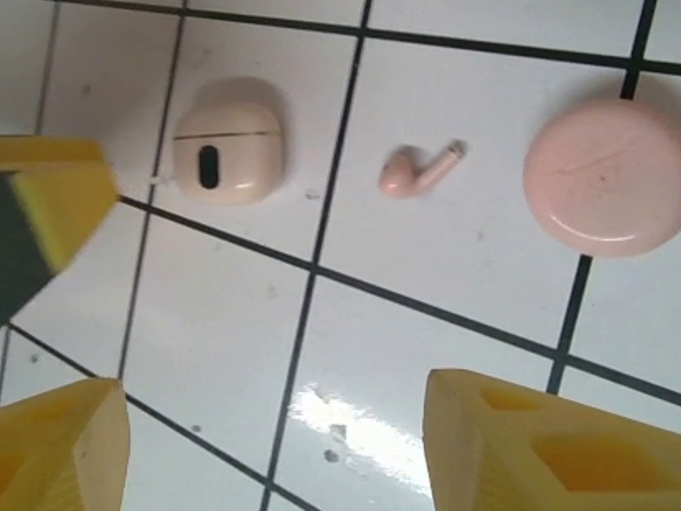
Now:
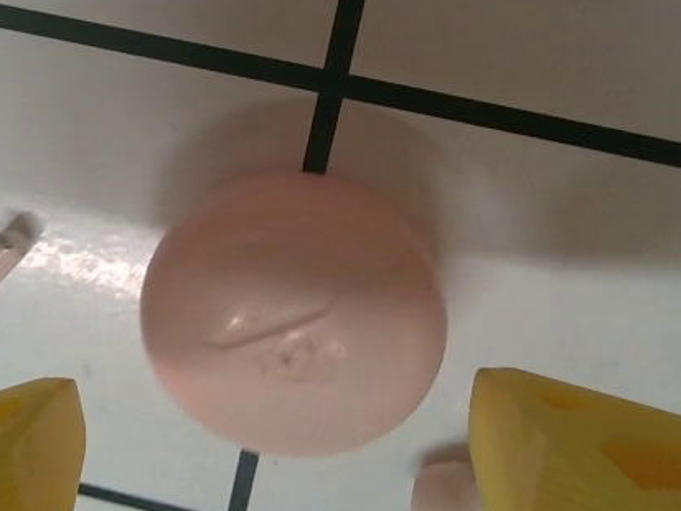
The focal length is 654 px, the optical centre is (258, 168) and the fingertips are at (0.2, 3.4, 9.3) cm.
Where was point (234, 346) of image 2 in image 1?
[573, 172]
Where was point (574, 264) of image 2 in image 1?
out of view
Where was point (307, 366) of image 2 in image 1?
[614, 182]
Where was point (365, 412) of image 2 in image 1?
[648, 214]
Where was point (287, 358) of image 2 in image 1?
[602, 177]
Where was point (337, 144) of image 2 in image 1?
[638, 89]
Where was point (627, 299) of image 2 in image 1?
out of view
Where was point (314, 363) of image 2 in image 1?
[618, 180]
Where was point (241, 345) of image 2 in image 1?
[576, 171]
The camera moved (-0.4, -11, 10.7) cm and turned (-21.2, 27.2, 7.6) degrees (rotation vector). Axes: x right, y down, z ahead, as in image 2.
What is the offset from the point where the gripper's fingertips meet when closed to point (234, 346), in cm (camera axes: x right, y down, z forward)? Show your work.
Match in image 1: (573, 172)
Lens distortion: small
With the camera's turn undone = (573, 172) rotated by (21.2, -27.2, -7.6) degrees = (230, -93)
Disparity in y = -93 − 346 = -439 px
Pixels from centre = -93 − 168 = -261 px
Depth = (focal length × move down − pixels from centre × move ahead) ÷ disparity = (654 × (-11) − (-261) × 10.7) ÷ (-439) = (-7194 − (-2792.7)) ÷ (-439) = -4401.3 ÷ (-439) = 10.0 cm
Right of the camera = (x − centre x) × depth ÷ focal length = (234 − 258) × 10.0 ÷ 654 = -0.4 cm
Down from the camera = (y − centre y) × depth ÷ focal length = (346 − 168) × 10.0 ÷ 654 = 2.7 cm
From the fingertips = (right, down, depth) − fingertips = (-0.4, 2.7, 10.0) − (0.2, 3.4, 9.3) = (-0.6, -0.7, 0.7) cm
If I closed now, would that point be between the fingertips? maybe
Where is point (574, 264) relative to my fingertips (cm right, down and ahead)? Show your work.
Match in image 1: out of view, so can't triangulate
Depth by eye ≈ 10.9 cm
Right of the camera = (x − centre x) × depth ÷ focal length = (574 − 258) × 10.9 ÷ 654 = 5.3 cm
Down from the camera = (y − centre y) × depth ÷ focal length = (264 − 168) × 10.9 ÷ 654 = 1.6 cm
From the fingertips = (right, down, depth) − fingertips = (5.3, 1.6, 10.9) − (0.2, 3.4, 9.3) = (5.1, -1.8, 1.6) cm
If I closed now, would that point be between the fingertips? no
